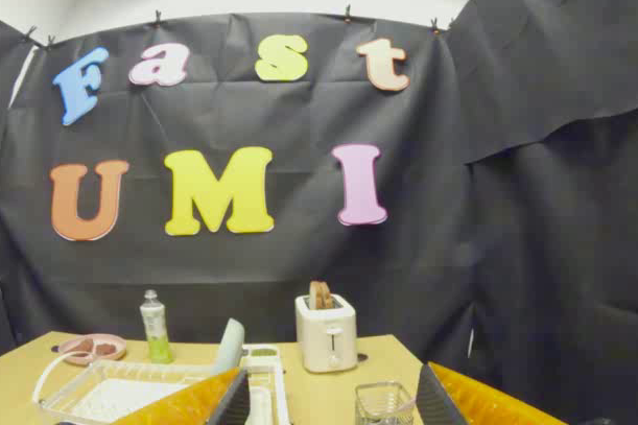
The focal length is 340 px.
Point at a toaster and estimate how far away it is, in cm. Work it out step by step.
Pixel: (327, 331)
Edge pixels: (297, 334), (355, 331)
Span in pixels = √((355 - 297)² + (334 - 331)²) = 58 px
Actual span ≈ 13.3 cm
Depth = focal length × actual span / span in pixels = 340 × 13.3 / 58 = 78.0 cm
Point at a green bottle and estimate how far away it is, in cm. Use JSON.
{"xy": [156, 329], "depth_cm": 73.1}
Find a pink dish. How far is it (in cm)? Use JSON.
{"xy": [93, 348], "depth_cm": 71.9}
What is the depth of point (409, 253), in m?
1.138
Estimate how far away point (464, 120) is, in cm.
116.0
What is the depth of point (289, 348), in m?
0.895
